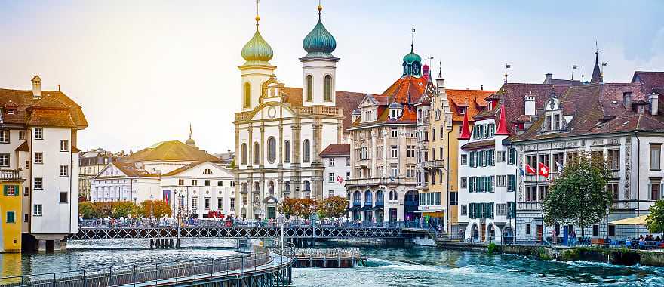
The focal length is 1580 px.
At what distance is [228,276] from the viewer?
7500cm

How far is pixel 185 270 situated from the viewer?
71.6m

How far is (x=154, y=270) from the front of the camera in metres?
69.0

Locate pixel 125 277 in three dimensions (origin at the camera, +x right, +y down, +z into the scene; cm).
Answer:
(-867, 563, 6656)

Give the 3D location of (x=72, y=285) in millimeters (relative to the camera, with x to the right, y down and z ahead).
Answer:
(-10288, 5646, 62906)

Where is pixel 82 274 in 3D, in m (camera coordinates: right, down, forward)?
(-10.76, 5.65, 68.38)

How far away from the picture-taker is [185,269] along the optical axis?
71.6m

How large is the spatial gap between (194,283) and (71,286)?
30.4ft

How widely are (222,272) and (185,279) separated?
5.10 m

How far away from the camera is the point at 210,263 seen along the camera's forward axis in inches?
2938

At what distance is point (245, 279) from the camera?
7812cm

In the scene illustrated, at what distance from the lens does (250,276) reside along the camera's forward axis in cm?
7838

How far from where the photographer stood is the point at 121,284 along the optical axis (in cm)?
6600

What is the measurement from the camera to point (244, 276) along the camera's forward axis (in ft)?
253

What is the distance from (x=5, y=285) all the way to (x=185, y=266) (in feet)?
40.7

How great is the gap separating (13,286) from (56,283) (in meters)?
2.18

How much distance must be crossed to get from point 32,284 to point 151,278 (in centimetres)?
839
